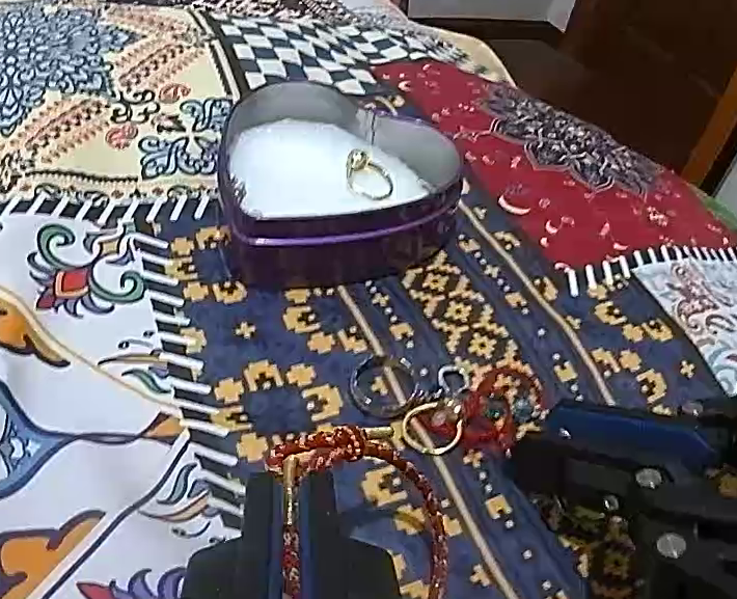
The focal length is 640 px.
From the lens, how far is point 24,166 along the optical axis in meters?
0.233

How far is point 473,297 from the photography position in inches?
9.55

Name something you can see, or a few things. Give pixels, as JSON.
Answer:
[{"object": "red braided bracelet", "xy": [420, 493]}]

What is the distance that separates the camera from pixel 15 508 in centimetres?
13.7

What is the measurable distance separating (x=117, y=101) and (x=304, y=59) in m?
0.120

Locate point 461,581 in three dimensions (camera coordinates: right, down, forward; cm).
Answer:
(2.7, 7.7, 16.4)

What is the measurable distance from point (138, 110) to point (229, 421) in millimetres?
172

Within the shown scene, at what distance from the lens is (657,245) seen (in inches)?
11.18

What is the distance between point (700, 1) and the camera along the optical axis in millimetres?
1556

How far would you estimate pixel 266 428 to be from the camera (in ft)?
0.628

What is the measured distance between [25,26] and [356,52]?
213mm

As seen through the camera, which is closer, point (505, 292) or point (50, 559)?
point (50, 559)

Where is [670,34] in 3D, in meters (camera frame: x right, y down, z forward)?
(0.943, -0.811, 1.689)

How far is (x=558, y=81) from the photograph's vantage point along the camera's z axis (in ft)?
6.289

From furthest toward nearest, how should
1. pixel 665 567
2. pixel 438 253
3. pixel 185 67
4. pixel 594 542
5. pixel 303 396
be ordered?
pixel 185 67, pixel 438 253, pixel 303 396, pixel 594 542, pixel 665 567

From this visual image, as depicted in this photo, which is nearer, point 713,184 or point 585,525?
point 585,525

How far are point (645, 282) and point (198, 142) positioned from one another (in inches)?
8.22

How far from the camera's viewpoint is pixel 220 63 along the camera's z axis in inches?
12.59
